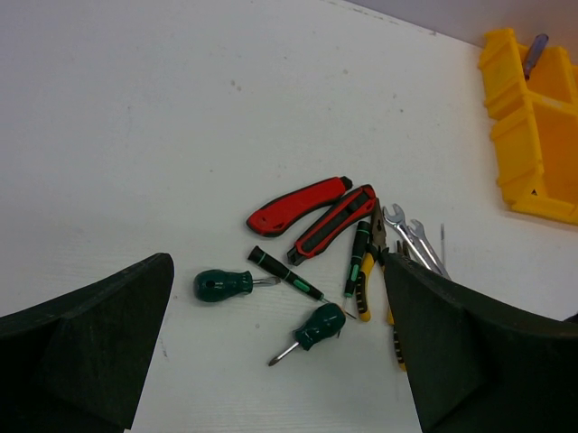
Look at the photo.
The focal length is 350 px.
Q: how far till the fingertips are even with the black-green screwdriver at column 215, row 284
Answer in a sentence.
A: The approach-axis offset between the TCP and the black-green screwdriver at column 215, row 284 is 90 mm.
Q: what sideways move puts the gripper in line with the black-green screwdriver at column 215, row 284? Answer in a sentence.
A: The left-right offset of the black-green screwdriver at column 215, row 284 with respect to the end effector is 69 mm to the left.
